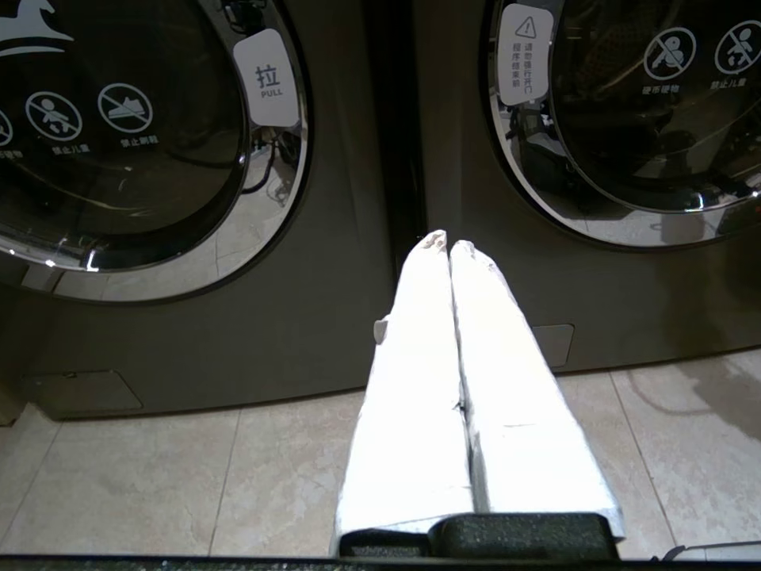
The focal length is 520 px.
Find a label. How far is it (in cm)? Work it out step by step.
Pixel: (261, 52)
Edge pixels: (255, 34), (280, 126)
Apparent span = √((280 − 255)² + (126 − 34)²) = 95 px
Real span ≈ 9.5 cm
Depth = focal length × real span / apparent span = 520 × 9.5 / 95 = 52.0 cm
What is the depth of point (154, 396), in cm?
89.0
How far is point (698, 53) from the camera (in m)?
0.54
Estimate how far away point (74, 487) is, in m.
0.86
